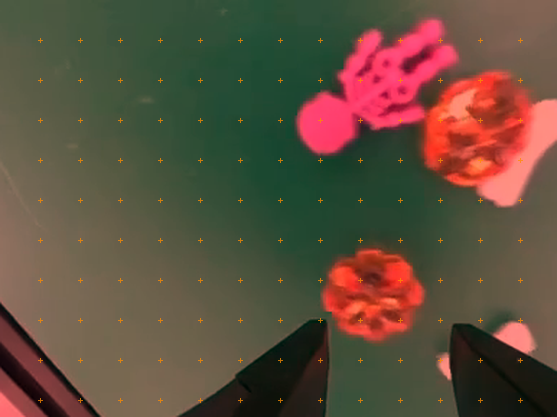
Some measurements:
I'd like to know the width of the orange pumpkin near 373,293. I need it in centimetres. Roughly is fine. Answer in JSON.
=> {"result_cm": 2}
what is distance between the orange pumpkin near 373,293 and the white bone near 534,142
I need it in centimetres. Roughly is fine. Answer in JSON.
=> {"result_cm": 5}
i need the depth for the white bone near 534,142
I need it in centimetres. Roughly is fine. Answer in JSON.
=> {"result_cm": 10}
